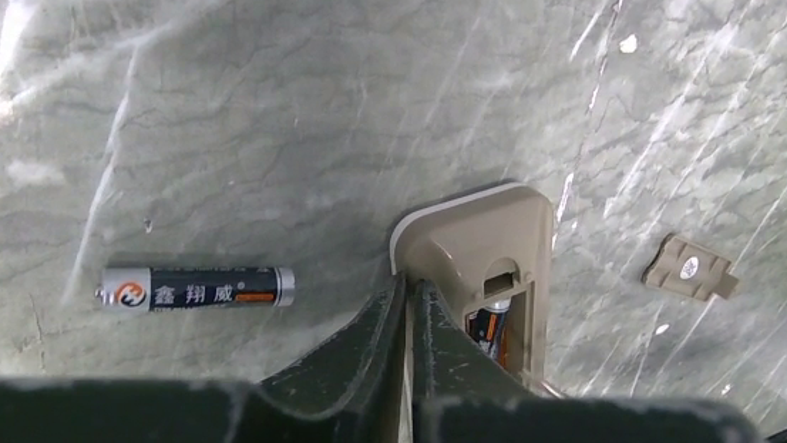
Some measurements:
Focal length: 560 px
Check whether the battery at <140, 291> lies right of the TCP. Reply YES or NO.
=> NO.
